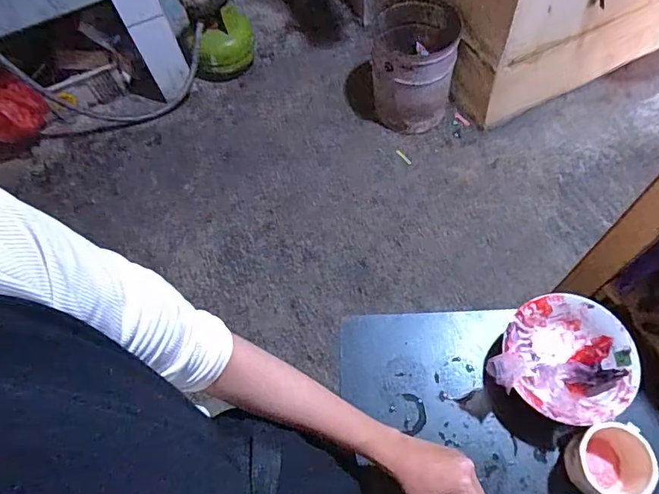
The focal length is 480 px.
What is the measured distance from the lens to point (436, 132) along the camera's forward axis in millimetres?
1690

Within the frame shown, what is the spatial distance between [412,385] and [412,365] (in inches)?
0.99

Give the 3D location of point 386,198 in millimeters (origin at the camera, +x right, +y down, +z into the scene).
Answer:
(192, -164, 1616)

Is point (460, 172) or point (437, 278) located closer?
point (437, 278)

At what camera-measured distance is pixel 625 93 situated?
173.5 cm

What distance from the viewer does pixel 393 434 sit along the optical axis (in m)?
0.51

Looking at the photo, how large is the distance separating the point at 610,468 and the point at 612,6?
152.3 centimetres

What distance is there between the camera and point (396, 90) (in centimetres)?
157.8

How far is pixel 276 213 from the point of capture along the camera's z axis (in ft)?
5.34

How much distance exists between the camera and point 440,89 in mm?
1596

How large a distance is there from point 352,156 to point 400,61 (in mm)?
359

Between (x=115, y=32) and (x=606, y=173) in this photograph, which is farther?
(x=115, y=32)

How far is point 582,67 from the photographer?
1691mm

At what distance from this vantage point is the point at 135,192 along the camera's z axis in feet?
5.55

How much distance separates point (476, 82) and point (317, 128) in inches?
22.94

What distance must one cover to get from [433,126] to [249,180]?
2.231 feet

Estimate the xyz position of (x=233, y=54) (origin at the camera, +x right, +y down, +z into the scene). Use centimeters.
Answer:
(-36.2, -73.5, 185.8)

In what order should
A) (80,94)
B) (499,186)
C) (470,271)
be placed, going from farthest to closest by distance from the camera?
(80,94)
(499,186)
(470,271)

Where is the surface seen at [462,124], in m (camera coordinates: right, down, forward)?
(0.473, -0.436, 1.698)

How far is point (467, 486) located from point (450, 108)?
1428 millimetres

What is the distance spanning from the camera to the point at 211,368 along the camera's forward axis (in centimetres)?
41.6

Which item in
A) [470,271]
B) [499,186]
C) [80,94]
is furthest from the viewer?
[80,94]

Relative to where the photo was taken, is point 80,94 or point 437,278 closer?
point 437,278
